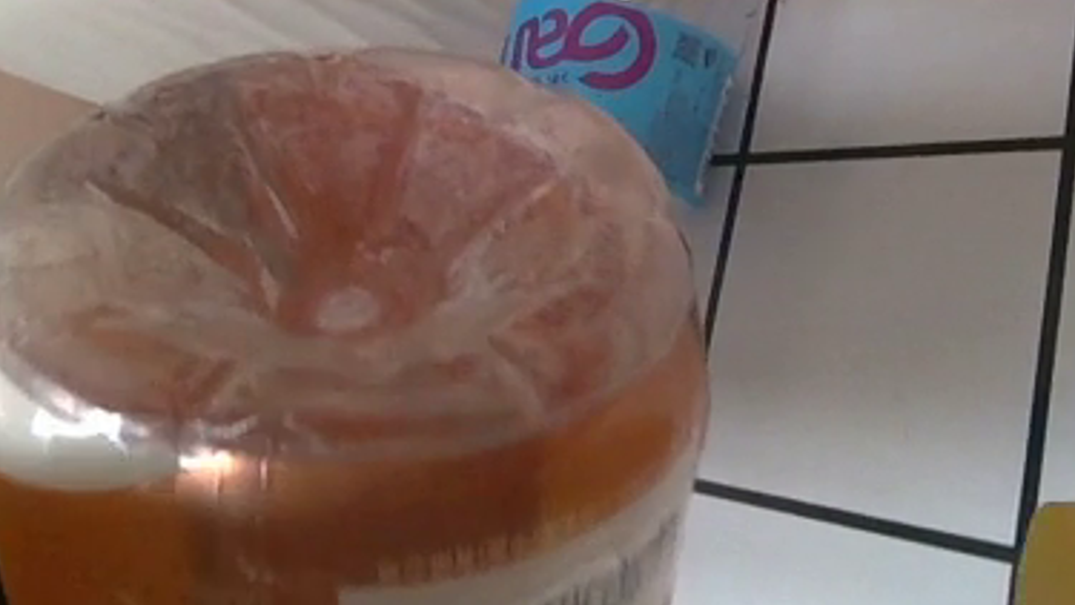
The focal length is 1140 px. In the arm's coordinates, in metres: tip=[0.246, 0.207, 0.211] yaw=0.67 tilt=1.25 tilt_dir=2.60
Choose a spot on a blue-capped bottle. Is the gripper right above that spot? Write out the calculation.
Blue-capped bottle: at (637, 10)
Where the gripper would land: (500, 570)
Error right in the image ≈ -0.074 m (measured in the arm's xy plane; from this camera angle, the point appears right of the landing spot)
Error up in the image ≈ 0.196 m
Image right, in the arm's axes = (cos(yaw), sin(yaw)) = (cos(0.67), sin(0.67)) = (0.784, 0.621)
Image up, in the arm's axes = (-sin(yaw), cos(yaw)) = (-0.621, 0.784)
Move = error right × image right + error up × image up = -0.074 × (0.784, 0.621) + 0.196 × (-0.621, 0.784) = (-0.180, 0.108) m
Goal = tip + move = (0.246, 0.207) + (-0.180, 0.108) = (0.066, 0.315) m
Length of the move = √((-0.180)² + 0.108²) = 0.210 m
Lined up (within 0.02 m)? 0.210 ≥ 0.02, so no
